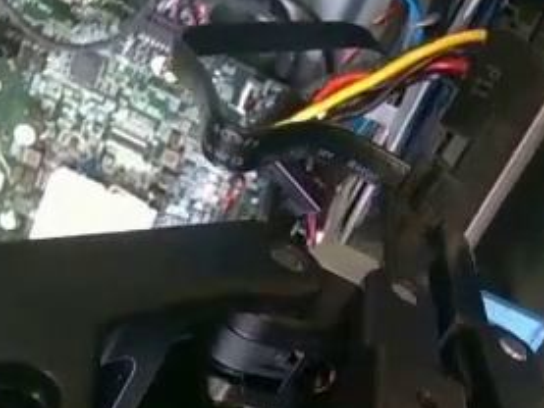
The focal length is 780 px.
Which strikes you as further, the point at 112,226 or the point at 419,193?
the point at 112,226

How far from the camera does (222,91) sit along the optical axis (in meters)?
0.32

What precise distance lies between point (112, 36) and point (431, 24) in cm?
15.6

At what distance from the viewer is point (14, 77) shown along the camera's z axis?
0.33m

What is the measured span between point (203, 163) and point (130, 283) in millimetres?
236

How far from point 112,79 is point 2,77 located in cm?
4.4

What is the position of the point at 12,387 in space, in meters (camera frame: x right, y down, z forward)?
(-0.024, 0.017, 0.074)

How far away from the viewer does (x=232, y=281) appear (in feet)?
0.33

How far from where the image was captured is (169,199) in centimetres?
33.5

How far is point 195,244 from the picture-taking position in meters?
0.10

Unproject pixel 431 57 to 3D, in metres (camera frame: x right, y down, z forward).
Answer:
(0.033, -0.030, 0.162)

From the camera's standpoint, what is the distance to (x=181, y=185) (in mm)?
332

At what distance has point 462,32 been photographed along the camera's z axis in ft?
0.53

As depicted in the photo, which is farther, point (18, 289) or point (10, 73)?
point (10, 73)

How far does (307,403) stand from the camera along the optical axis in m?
0.11

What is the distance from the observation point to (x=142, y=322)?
9.0 cm

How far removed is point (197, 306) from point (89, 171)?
0.823 ft

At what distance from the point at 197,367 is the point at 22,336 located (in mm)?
33

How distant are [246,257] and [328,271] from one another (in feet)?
0.06

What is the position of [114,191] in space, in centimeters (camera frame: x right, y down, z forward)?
(-6.3, -0.4, 33.4)

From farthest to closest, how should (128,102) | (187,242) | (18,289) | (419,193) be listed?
(128,102)
(419,193)
(187,242)
(18,289)

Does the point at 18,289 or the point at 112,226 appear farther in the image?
the point at 112,226

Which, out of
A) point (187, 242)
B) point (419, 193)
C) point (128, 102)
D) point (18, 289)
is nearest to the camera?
point (18, 289)
